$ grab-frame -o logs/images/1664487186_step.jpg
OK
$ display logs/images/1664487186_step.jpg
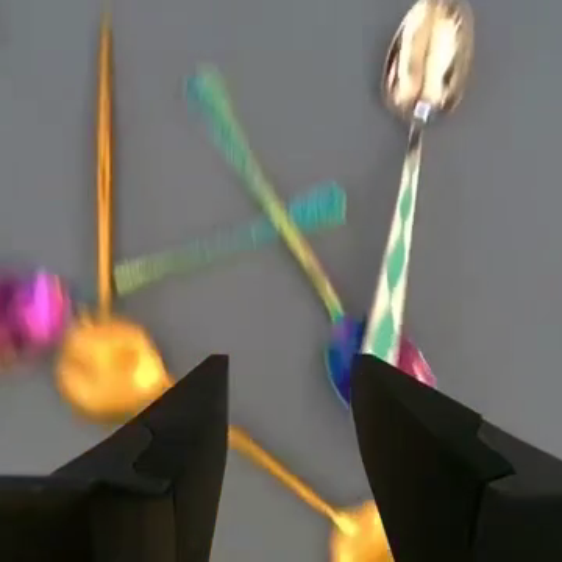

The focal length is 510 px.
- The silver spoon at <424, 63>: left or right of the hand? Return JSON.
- {"value": "right"}
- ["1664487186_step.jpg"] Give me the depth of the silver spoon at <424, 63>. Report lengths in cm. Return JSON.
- {"value_cm": 24.5}
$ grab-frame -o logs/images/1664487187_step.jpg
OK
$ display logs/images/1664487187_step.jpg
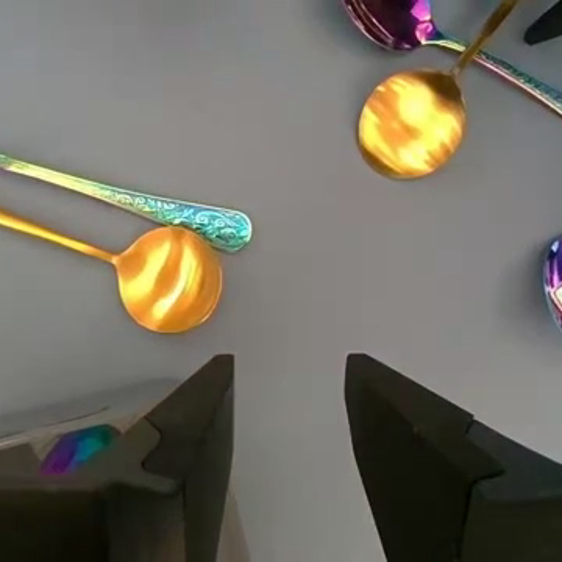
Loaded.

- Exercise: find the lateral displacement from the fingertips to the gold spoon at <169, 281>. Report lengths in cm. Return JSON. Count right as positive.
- {"right_cm": -4.3}
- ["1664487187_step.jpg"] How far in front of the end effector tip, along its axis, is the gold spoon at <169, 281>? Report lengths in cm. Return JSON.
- {"value_cm": 11.7}
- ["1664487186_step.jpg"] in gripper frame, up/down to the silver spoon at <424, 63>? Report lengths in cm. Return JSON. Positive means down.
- {"down_cm": -7.4}
